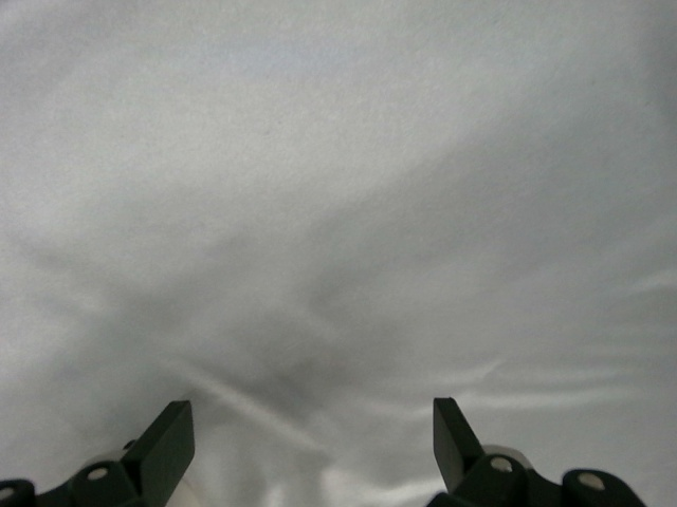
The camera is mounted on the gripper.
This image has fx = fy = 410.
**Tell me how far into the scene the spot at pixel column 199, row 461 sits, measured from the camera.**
approximately 0.251 meters

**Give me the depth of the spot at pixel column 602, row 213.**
approximately 0.231 meters

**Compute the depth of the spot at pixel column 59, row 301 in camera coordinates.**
approximately 0.217 meters

